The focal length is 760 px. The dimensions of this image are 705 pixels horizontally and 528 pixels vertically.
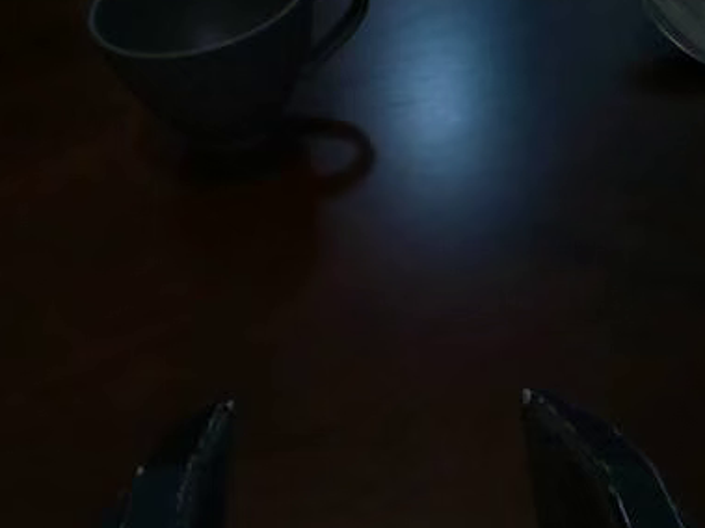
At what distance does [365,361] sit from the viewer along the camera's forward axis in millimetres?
255

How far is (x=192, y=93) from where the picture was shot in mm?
303

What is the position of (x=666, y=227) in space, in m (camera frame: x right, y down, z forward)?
(0.113, -0.013, 0.280)

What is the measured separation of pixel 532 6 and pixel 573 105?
8.4cm

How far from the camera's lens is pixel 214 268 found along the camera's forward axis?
29.6 centimetres

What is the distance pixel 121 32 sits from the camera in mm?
335

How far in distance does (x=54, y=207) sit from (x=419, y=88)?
0.571ft

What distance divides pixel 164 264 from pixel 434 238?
106 millimetres

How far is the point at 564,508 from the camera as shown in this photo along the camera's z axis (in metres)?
0.089

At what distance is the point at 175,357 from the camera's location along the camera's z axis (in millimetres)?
266

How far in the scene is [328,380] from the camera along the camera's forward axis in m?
0.251

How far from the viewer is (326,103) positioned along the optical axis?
1.185 ft

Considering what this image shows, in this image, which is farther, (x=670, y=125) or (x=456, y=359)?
(x=670, y=125)

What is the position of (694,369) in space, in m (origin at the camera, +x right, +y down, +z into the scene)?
(0.105, 0.033, 0.237)

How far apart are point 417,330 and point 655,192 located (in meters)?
0.108

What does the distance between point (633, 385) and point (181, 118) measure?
0.662 ft

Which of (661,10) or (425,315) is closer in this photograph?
(425,315)

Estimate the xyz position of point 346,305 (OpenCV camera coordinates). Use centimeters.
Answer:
(-0.2, 1.5, 27.3)

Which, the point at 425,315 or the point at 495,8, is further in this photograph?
the point at 495,8

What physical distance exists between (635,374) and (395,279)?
0.289 feet

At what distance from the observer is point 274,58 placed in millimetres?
307
